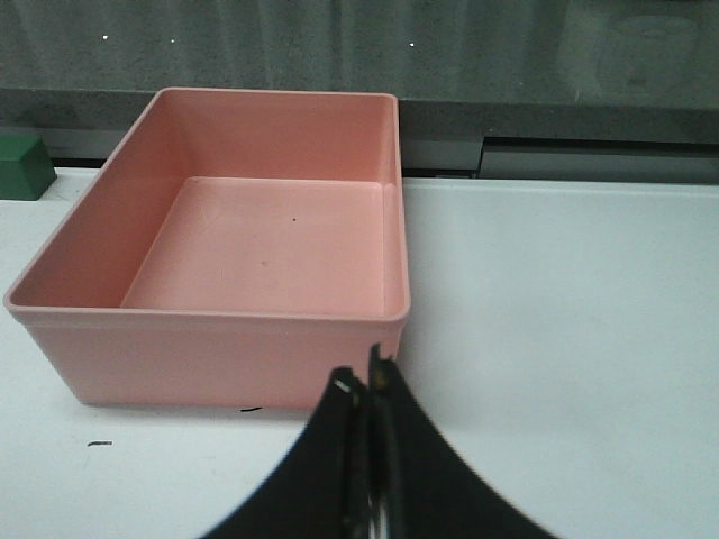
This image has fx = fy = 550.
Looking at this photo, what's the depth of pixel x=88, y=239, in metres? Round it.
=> 0.41
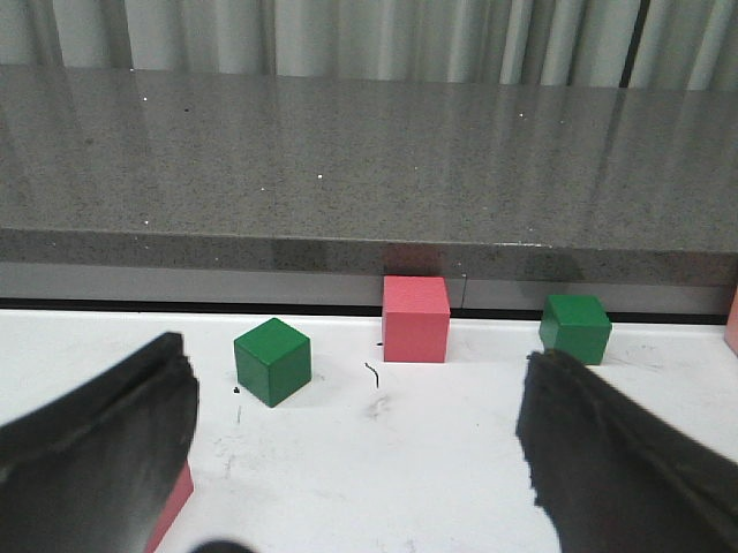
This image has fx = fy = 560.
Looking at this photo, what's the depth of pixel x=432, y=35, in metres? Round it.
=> 1.08
